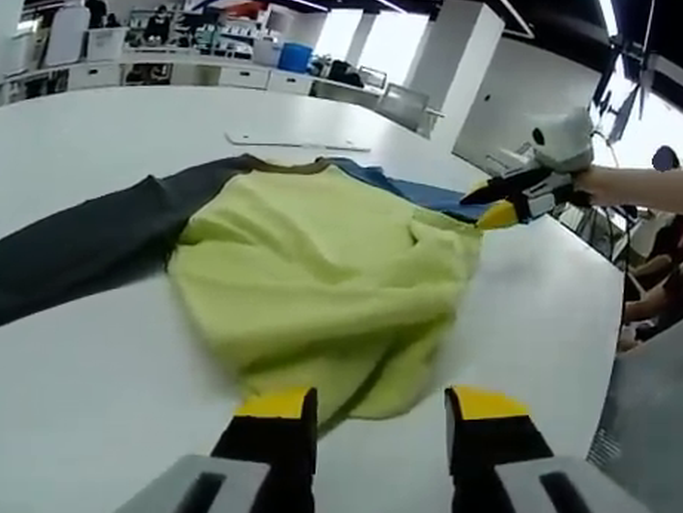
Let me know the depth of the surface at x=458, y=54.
337.2 centimeters.
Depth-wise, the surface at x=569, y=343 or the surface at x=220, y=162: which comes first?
The surface at x=569, y=343 is the nearer one.
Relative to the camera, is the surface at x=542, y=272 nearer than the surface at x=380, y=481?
No
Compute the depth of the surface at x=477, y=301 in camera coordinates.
That's 28.3 centimeters.
